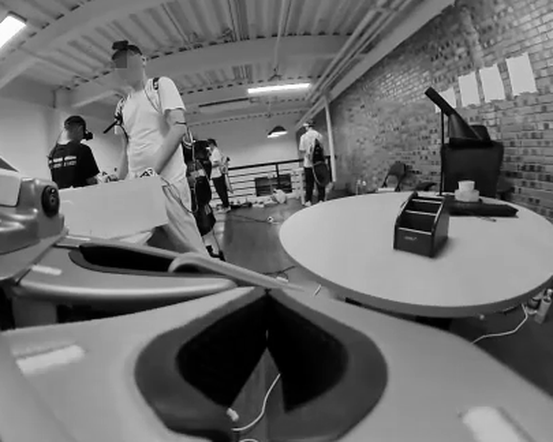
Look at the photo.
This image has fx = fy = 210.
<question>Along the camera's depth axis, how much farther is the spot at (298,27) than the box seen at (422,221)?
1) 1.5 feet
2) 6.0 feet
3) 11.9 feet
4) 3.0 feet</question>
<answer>2</answer>
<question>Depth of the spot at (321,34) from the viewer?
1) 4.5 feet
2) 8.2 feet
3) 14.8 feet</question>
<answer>2</answer>
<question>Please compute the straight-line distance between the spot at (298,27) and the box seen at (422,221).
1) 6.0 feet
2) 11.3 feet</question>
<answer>2</answer>
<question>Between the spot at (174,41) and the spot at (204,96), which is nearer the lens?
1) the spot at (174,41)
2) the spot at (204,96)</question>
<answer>1</answer>
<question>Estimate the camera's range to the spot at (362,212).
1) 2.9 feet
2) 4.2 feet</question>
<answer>1</answer>
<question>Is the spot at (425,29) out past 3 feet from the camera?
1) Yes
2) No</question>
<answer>1</answer>
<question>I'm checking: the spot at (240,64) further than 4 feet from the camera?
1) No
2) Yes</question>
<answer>2</answer>
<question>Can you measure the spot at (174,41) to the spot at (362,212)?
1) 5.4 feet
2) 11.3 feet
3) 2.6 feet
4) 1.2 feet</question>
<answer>2</answer>
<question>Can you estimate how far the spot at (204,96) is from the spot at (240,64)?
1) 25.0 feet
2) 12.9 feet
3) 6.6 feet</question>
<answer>3</answer>
